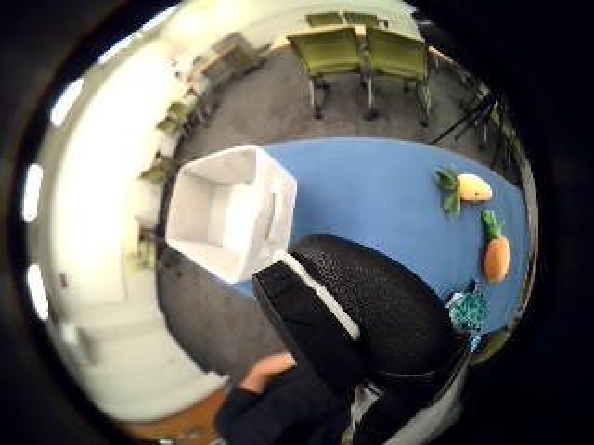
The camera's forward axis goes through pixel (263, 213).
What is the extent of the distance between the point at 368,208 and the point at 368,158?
0.399 ft

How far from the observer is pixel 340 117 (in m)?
1.000

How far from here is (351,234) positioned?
278mm

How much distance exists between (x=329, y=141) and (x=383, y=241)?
0.278 meters

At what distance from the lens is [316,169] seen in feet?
1.128

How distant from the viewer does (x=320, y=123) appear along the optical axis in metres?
1.094

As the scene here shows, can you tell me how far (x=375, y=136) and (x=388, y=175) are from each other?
3.148ft

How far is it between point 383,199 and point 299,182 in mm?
203

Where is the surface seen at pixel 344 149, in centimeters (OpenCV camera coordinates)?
(20.1, -16.1, 31.3)

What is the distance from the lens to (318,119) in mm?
1109

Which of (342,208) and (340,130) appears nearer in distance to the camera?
(342,208)

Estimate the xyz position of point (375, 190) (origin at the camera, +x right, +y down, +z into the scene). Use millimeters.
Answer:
(244, -51, 262)

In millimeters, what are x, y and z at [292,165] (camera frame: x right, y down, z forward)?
(78, -131, 382)

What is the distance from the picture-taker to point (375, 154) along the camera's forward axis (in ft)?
0.883

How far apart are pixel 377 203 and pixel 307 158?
208 mm

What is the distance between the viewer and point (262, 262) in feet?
0.879

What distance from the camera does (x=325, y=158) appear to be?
1.101 feet

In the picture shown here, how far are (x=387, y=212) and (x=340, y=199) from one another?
107 mm

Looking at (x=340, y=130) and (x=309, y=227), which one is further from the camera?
(x=340, y=130)

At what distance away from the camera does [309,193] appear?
1.130 feet
